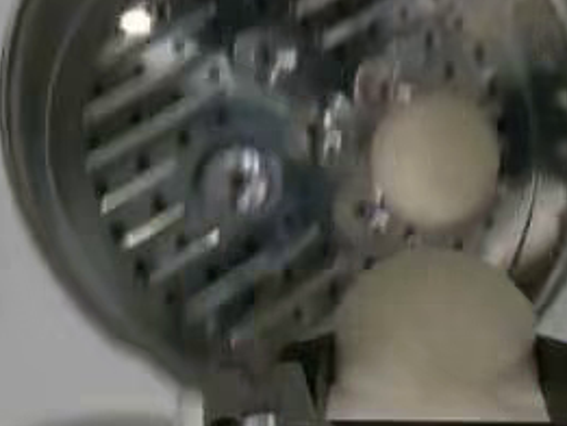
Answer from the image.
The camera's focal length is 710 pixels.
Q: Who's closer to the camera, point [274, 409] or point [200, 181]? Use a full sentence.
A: When point [274, 409] and point [200, 181] are compared by distance to the camera, the closer is point [274, 409].
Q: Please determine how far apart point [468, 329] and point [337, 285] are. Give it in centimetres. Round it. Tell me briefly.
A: The estimated distance from point [337, 285] to point [468, 329] is 20 cm.
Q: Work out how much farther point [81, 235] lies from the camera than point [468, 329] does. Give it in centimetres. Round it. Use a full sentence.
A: The difference in camera distance, point [81, 235] minus point [468, 329], is 17 cm.
